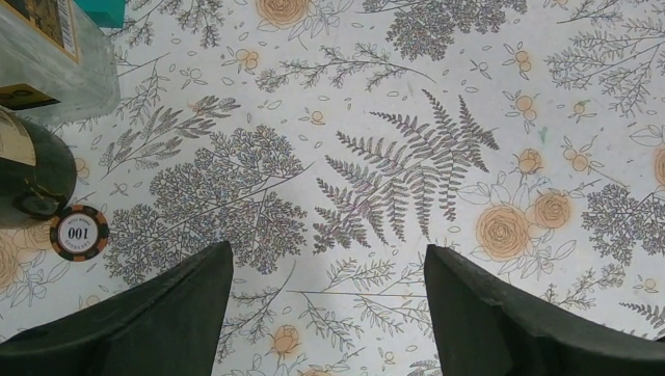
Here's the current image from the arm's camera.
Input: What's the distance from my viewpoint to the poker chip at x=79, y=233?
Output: 31.0 cm
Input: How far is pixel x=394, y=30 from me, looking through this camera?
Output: 34.0 cm
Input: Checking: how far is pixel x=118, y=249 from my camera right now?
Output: 31.2 cm
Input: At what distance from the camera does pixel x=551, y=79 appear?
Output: 34.0 cm
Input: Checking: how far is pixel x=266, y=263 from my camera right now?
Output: 31.5 cm
